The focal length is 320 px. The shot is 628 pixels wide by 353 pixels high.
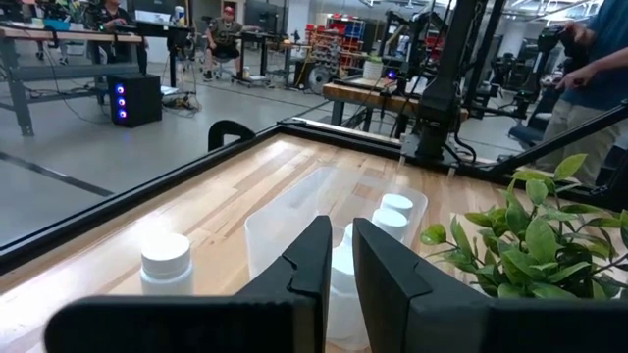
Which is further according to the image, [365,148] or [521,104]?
[521,104]

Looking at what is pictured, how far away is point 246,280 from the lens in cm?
32.6

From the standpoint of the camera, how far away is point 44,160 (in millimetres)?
2386

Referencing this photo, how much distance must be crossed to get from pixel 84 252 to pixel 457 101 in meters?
0.676

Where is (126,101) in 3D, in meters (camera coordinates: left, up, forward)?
(1.886, 0.775, 3.128)

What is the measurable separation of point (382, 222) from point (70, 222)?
1.117 feet

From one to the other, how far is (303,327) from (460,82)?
31.20 inches

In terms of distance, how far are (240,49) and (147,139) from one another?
7.783 ft

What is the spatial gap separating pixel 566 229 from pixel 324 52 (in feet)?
14.326

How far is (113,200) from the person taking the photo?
0.400 meters

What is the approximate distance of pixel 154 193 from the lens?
449 millimetres

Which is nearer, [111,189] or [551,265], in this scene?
[551,265]

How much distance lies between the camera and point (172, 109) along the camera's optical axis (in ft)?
13.118

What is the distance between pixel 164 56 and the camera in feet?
14.643

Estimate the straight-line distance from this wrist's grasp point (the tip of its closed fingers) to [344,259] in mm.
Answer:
152

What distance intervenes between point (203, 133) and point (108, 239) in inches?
126.39

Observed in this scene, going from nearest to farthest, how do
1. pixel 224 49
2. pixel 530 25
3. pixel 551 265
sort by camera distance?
pixel 551 265
pixel 530 25
pixel 224 49

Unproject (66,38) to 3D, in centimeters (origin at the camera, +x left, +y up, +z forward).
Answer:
(217.6, 122.7, 273.6)

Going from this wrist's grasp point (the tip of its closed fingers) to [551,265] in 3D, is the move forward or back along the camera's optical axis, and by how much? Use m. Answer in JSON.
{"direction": "forward", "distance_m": 0.078}

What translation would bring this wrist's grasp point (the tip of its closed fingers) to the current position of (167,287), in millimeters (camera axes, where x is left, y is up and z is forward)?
(125, -65, 135)

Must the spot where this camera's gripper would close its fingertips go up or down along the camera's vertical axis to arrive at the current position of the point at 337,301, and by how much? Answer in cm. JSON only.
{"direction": "down", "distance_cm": 7.7}

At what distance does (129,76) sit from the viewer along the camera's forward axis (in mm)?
3127

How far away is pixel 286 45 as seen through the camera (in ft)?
14.712

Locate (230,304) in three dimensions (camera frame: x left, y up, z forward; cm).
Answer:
(0.9, -1.4, 3.5)

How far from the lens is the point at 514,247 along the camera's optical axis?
209 mm

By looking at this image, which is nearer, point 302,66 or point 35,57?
point 35,57

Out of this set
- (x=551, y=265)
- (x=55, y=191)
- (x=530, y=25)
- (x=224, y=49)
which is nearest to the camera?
(x=551, y=265)
